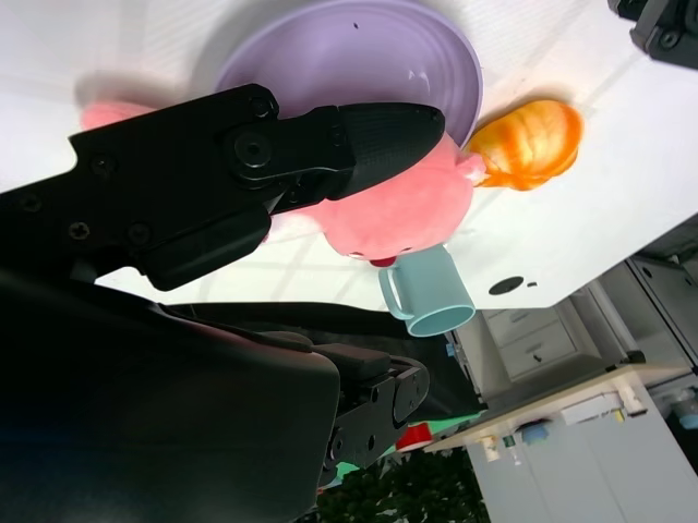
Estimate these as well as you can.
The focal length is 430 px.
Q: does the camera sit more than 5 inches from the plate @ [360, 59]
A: Yes
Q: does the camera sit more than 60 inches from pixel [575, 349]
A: Yes
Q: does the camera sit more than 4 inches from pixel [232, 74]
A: Yes
